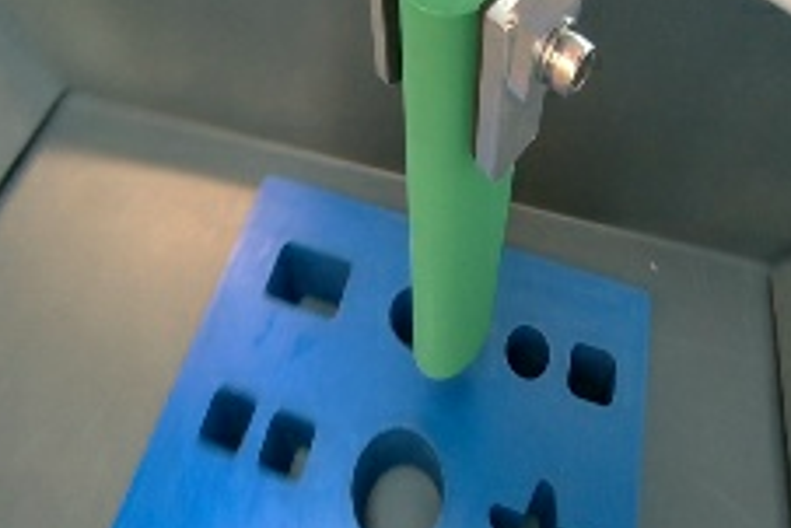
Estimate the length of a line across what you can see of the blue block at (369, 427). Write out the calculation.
Physical size ≈ 23.6 cm
Endpoints: (164, 417), (639, 442)
Size in pixels = sqrt((639 - 164)^2 + (442 - 417)^2) = 476 px
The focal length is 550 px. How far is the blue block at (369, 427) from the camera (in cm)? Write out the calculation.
Depth = focal length * physical size / size in pixels = 550 * 23.6 / 476 = 27.3 cm
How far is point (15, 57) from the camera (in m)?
0.421
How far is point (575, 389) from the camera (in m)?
0.314
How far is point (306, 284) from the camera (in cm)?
34.7
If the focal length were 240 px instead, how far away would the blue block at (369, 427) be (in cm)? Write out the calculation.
Depth = focal length * physical size / size in pixels = 240 * 23.6 / 476 = 11.9 cm
